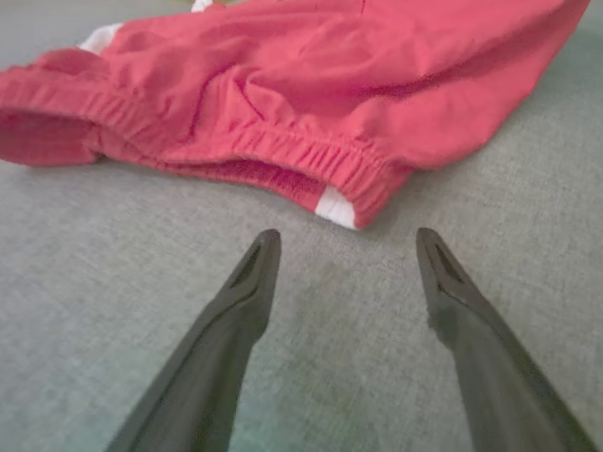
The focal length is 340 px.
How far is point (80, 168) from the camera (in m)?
0.170
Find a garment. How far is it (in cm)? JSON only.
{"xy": [292, 159], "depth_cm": 12.0}
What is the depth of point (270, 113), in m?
0.143
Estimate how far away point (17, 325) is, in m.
0.110
